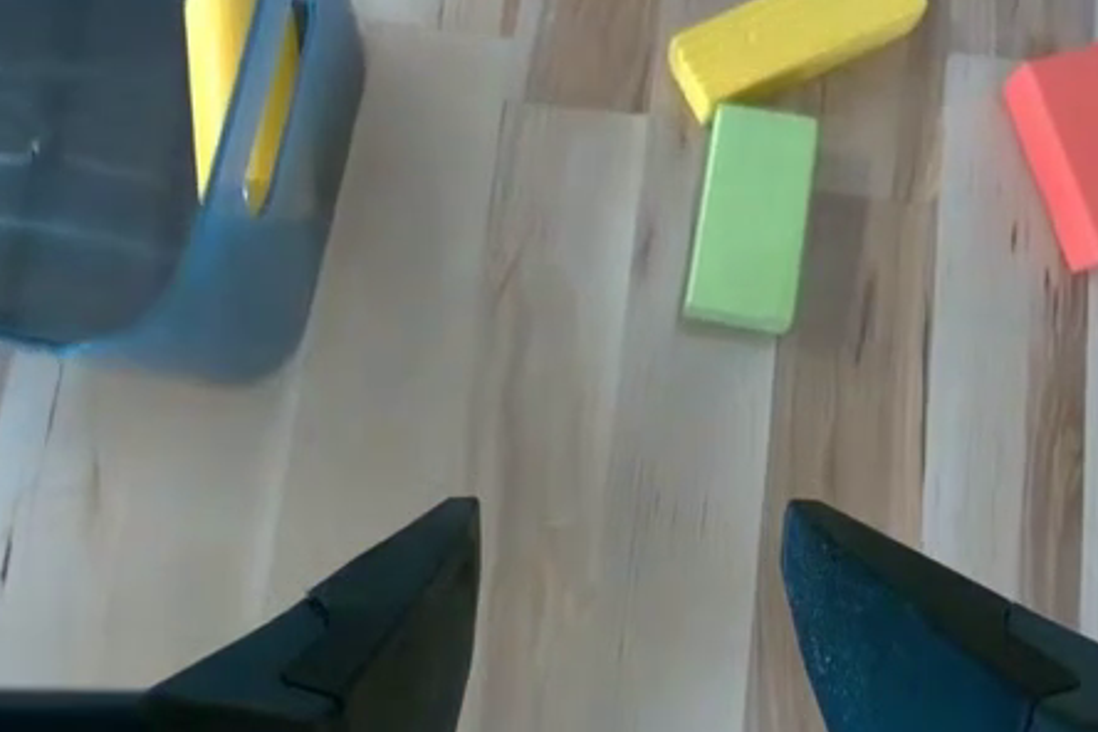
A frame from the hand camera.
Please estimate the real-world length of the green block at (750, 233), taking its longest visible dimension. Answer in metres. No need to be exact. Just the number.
0.06
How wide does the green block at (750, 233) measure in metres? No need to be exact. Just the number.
0.03
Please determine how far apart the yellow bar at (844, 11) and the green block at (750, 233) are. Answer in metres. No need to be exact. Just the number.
0.07
